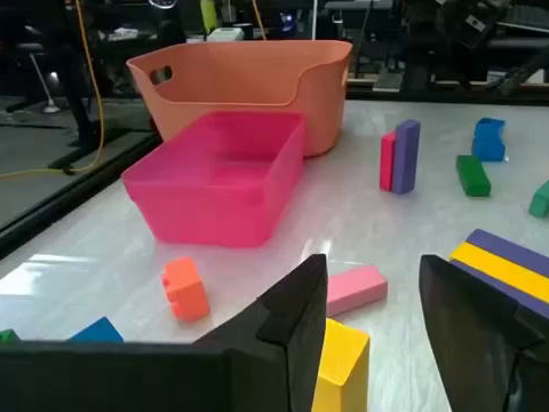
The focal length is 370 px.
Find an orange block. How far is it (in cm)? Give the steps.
Pixel: (182, 282)
Endpoints: (175, 261), (194, 320)
Apparent size = √((194 − 175)² + (320 − 261)²) = 62 px
Physical size ≈ 4.4 cm
Distance = focal length × physical size / apparent size = 370 × 4.4 / 62 = 26.3 cm
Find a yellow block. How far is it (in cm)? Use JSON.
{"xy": [502, 269], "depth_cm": 27.8}
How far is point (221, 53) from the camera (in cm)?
57.8
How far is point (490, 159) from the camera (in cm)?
46.2
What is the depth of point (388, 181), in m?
0.399
